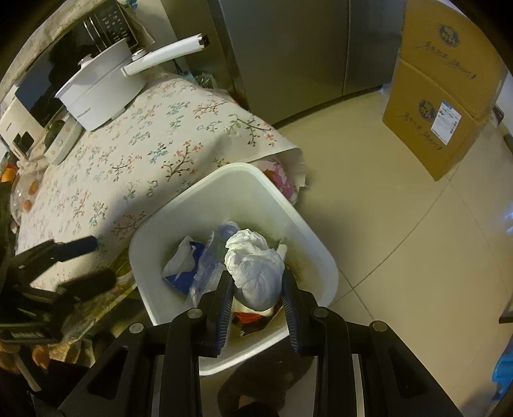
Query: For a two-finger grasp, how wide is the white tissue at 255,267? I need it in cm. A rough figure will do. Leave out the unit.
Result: 3
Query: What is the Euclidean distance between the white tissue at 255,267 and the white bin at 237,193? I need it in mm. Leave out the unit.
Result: 210
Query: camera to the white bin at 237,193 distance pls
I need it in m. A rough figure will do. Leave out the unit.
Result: 0.30
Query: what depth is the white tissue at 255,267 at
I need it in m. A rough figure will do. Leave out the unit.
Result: 0.11
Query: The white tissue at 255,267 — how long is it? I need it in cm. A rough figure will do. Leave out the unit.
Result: 5
